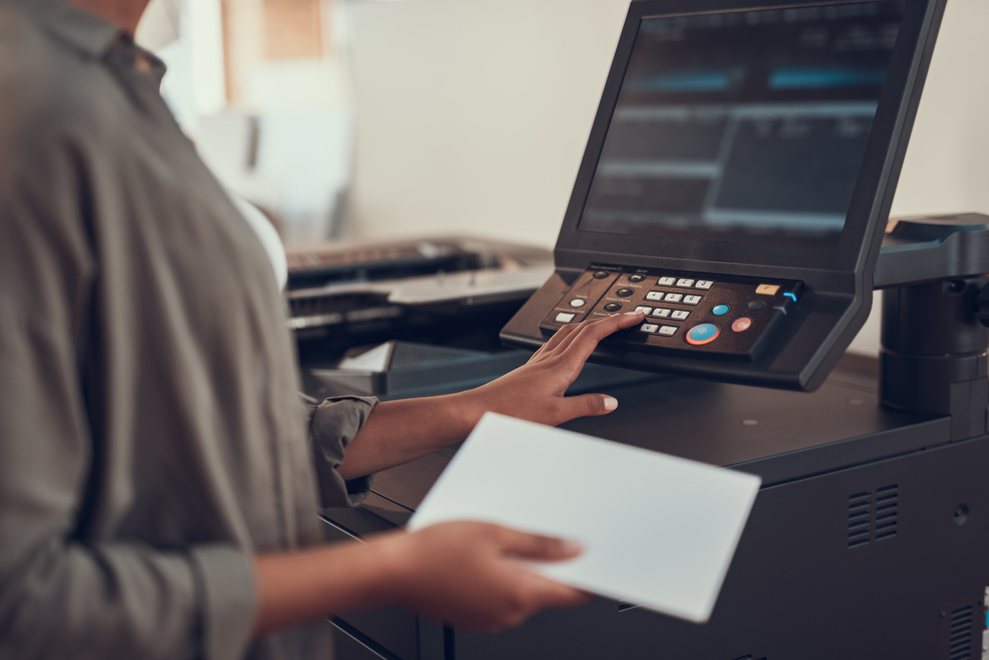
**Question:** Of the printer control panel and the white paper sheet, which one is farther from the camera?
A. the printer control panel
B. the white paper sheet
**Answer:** A

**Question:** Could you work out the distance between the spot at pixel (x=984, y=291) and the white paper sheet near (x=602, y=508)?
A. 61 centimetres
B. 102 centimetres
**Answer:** A

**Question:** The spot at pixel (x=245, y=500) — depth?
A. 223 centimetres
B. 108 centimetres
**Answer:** B

